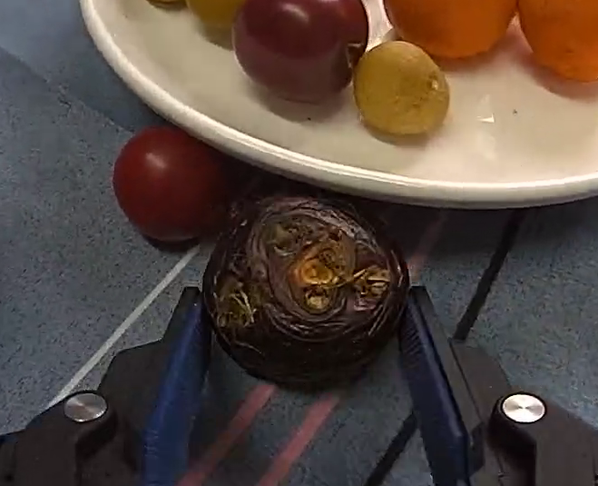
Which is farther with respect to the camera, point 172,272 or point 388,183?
point 172,272

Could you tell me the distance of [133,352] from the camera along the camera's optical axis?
100 mm

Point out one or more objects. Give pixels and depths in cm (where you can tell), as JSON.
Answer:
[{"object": "red tomato", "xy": [170, 183], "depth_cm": 13.6}, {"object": "dark water chestnut", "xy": [306, 288]}, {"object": "black cable", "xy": [489, 269]}]

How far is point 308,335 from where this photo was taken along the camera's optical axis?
0.117 m

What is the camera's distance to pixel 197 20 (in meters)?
0.189

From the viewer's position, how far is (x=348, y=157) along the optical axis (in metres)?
0.155

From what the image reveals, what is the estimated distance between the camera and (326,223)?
126 millimetres

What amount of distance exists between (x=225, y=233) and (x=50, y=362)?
0.059 meters

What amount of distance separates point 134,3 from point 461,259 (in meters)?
0.142

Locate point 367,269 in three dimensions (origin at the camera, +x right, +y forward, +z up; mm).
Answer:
(15, 121, -6)

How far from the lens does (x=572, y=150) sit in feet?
0.501

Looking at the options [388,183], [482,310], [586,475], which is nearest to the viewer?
[586,475]

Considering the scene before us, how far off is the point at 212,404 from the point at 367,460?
0.125 ft

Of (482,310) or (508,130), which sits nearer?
(482,310)

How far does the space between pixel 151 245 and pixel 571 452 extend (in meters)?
0.117

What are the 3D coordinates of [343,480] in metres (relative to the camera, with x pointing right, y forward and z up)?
(0.010, 0.120, -0.054)

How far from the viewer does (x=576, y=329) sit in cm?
13.1

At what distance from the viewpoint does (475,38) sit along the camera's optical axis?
15.9cm
